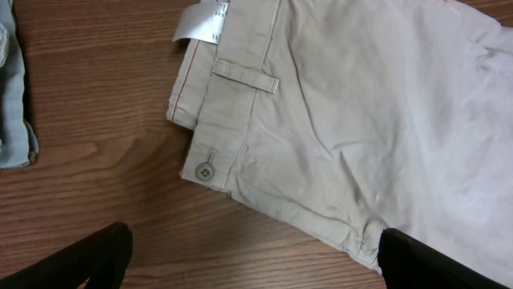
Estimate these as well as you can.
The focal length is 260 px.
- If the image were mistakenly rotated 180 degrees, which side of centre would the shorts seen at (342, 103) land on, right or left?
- left
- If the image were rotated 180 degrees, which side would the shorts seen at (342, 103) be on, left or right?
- left
